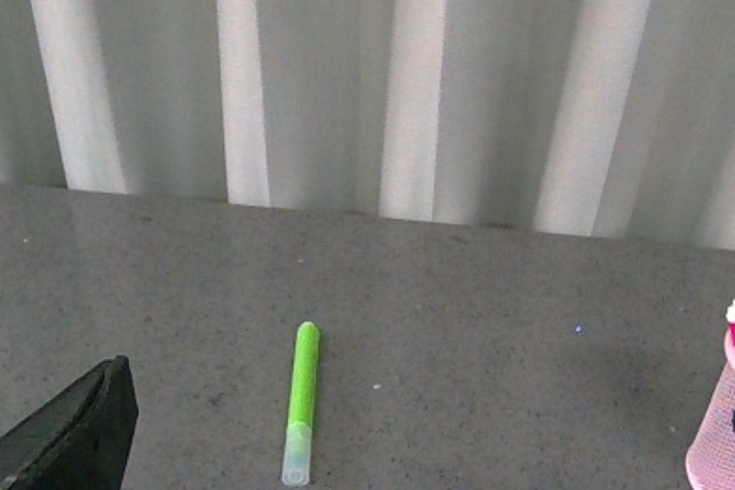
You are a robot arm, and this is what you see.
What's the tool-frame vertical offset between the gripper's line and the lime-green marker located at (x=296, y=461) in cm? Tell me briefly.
You need 26.4cm down.

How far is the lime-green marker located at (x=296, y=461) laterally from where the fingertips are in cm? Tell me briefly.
For the lime-green marker located at (x=296, y=461): 4.6cm left.

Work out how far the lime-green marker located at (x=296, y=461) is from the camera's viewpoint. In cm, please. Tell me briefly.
About 43.6cm.

